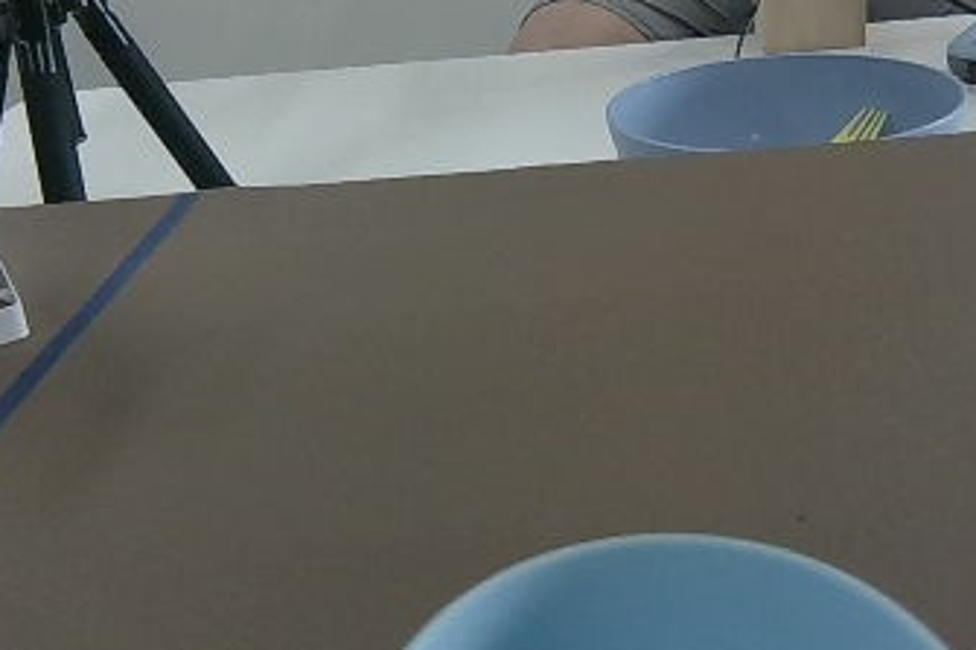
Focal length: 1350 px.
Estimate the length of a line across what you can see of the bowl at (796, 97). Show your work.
Real size ≈ 19.8 cm
Opposite edges: (606, 114), (964, 86)
Apparent size = √((964 − 606)² + (114 − 86)²) = 359 px
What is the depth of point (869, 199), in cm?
57.6
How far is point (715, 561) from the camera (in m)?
0.19
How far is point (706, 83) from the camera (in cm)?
82.7
